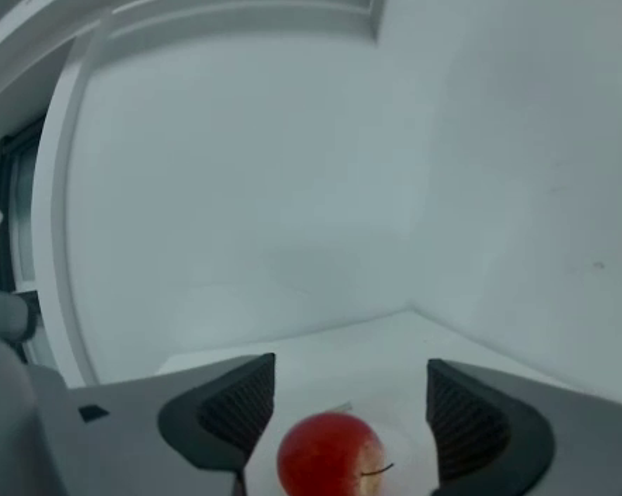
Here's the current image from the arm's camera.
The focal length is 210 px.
Prompt: Is the surface at (255, 205) nearer to the camera than the surface at (417, 363), or the other way round?
Response: surface at (417, 363)

Prompt: Can you tell how far the surface at (356, 72) is from the camera in m? A rough figure will do. Leave out the unit.
Response: 0.44

Prompt: Need depth of the surface at (280, 80) from the camera. Answer in m. A rough figure will do. Leave out the unit.
Response: 0.44

Prompt: Can you measure the surface at (234, 180) to the surface at (280, 80) in m? A rough figure will do. Leave out the unit.
Response: 0.26

Prompt: What's the camera's distance to the surface at (234, 278) in m? A rough figure will do. Leave out the unit.
Response: 0.49

Prompt: How far is it from the surface at (356, 72) over to the surface at (417, 363) in m? A rough figure will do. Leave out the unit.
Response: 0.68

Prompt: Distance of the surface at (234, 278) relative to the surface at (255, 205) in m? A rough figure will do. Leave out the unit.
Response: 0.18

Prompt: Checking: how far is the surface at (234, 180) from my camera right now in m? A rough figure will do. Leave out the unit.
Response: 0.47

